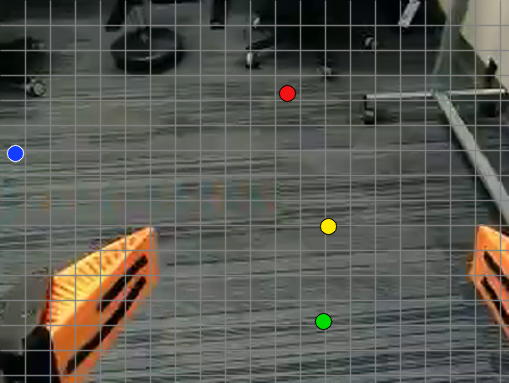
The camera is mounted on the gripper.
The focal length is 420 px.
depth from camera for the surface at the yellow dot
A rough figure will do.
1.3 m.

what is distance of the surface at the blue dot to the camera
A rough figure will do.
1.6 m.

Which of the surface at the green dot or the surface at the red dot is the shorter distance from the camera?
The surface at the green dot.

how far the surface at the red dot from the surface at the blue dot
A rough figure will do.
1.0 m.

